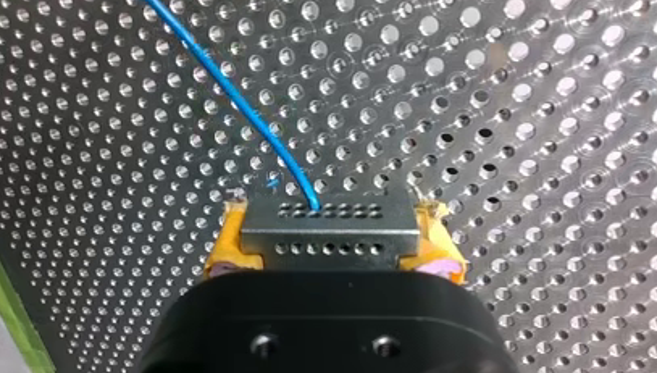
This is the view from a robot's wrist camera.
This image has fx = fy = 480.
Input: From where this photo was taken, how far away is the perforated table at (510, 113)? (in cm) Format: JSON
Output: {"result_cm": 24.9}
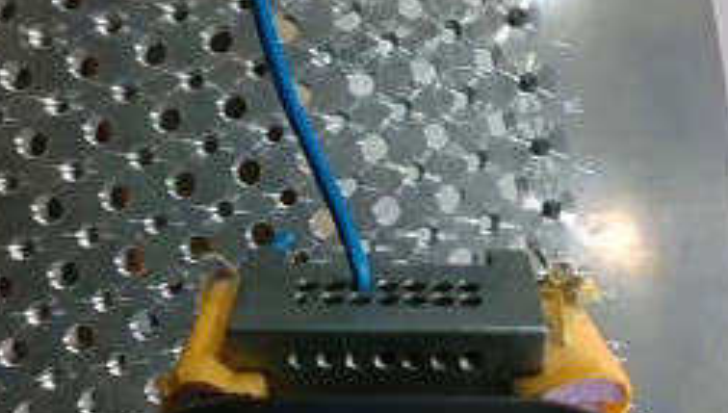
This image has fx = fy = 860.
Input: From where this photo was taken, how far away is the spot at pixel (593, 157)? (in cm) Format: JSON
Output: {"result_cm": 27.2}
